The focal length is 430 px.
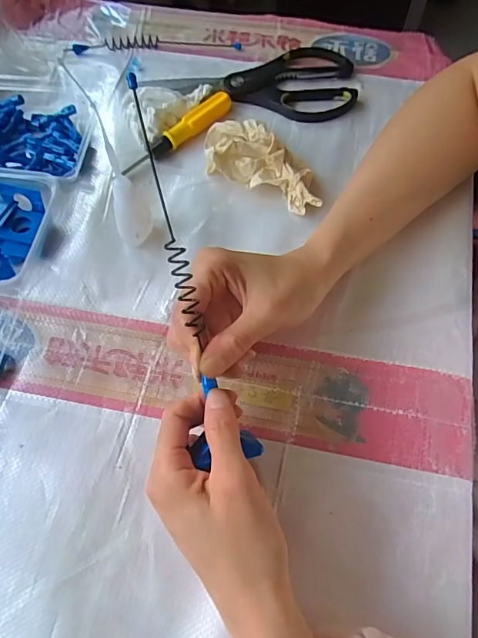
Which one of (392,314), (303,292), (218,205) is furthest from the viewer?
(218,205)

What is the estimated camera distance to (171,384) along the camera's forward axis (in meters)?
0.328

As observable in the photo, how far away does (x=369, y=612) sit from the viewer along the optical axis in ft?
0.848

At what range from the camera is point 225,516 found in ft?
0.715

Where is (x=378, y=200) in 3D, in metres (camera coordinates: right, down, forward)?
(0.108, -0.091, 0.342)

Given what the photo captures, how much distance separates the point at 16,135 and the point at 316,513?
1.472 feet

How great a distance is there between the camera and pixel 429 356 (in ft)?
1.078

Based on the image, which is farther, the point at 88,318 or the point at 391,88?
the point at 391,88

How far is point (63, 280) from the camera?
0.375 m

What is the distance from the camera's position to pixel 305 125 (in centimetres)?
44.4

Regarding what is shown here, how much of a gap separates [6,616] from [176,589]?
0.348 feet

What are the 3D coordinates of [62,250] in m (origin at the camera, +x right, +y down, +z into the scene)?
(-0.156, -0.061, 0.390)

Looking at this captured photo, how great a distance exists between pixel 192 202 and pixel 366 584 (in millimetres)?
334

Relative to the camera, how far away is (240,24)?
0.522 m

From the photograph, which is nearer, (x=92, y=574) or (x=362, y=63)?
(x=92, y=574)

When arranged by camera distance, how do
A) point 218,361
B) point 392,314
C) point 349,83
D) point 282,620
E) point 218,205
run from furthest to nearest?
1. point 349,83
2. point 218,205
3. point 392,314
4. point 218,361
5. point 282,620

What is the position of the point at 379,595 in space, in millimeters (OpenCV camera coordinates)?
(88, 173, 264)

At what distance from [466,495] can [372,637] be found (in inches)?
4.60

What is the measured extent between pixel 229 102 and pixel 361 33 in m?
0.193

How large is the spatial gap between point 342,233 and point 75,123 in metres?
0.308

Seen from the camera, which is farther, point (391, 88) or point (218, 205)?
point (391, 88)

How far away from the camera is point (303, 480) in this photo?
0.296 meters

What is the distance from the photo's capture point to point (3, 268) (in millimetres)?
373
